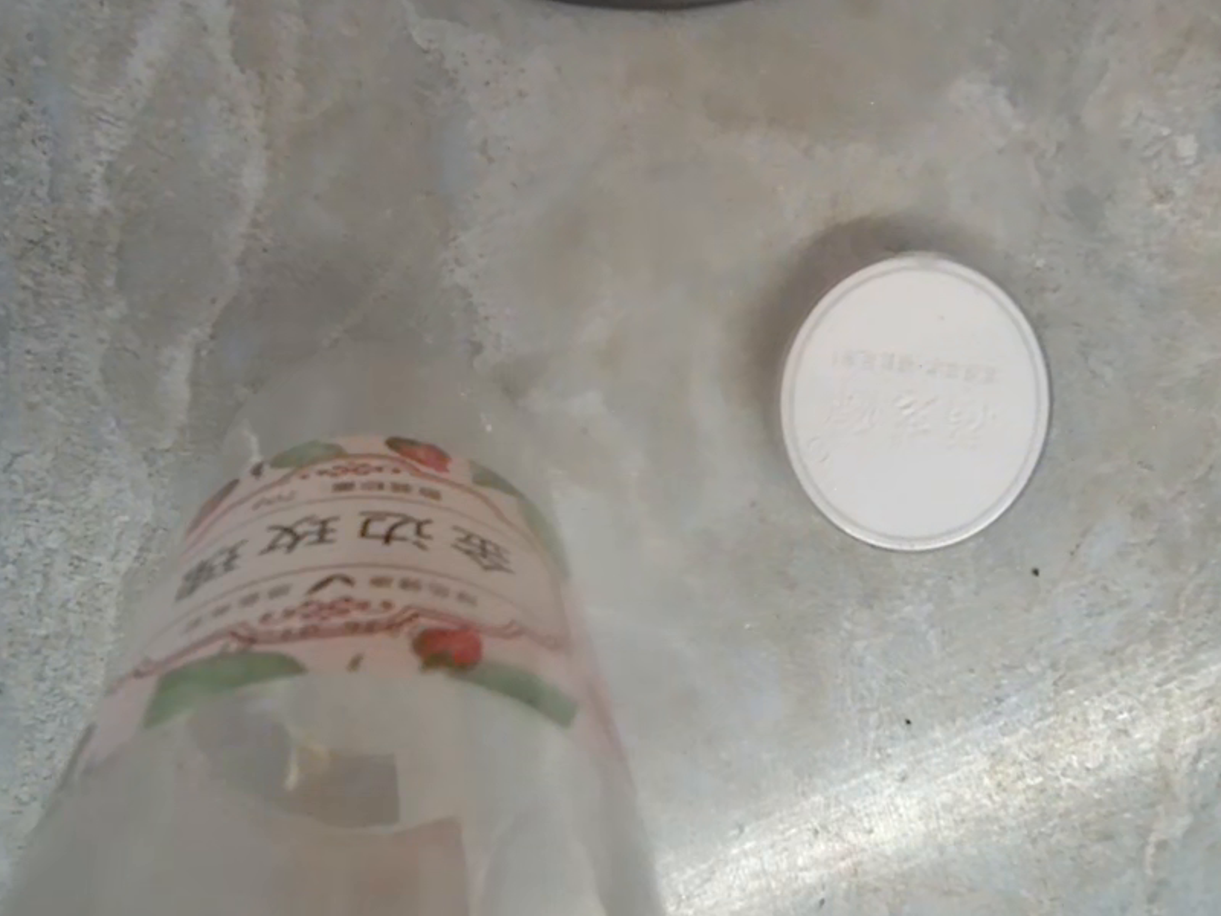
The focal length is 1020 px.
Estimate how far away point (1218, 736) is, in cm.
26.1
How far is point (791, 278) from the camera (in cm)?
24.2
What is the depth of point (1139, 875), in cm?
26.2
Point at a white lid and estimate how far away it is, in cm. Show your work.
Location: (910, 370)
Opposite edges: (815, 502), (1013, 304)
Apparent span = sqrt((1013 - 815)**2 + (502 - 304)**2) = 280 px
True span ~ 6.2 cm
Depth = focal length * true span / apparent span = 1020 * 6.2 / 280 = 22.6 cm
